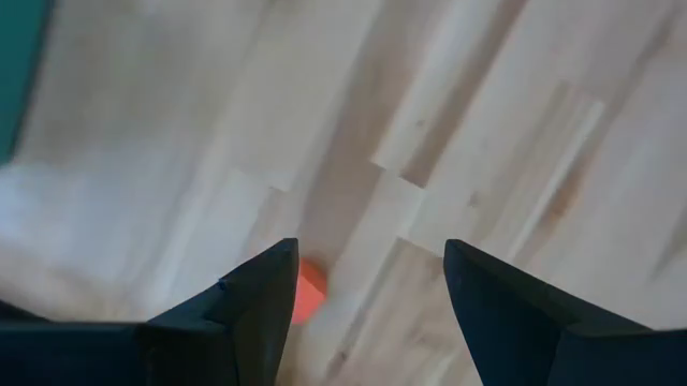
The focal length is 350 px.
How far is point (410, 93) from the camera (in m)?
0.243
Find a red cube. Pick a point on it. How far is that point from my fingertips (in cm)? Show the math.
Where the fingertips would meet: pixel (378, 257), depth: about 11.0 cm
Red cube: pixel (309, 290), depth: about 23.6 cm
Forward = object depth - fingertip depth = 23.6 - 11.0 = 12.6 cm
Right of the fingertips: about -3.5 cm
Down from the fingertips: about 4.5 cm
Straight-line distance = sqrt(forward^2 + right^2 + down^2) = sqrt(12.6^2 + (-3.5)^2 + 4.5^2) = 13.8 cm
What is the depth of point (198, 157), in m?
0.248
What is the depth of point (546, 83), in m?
0.244
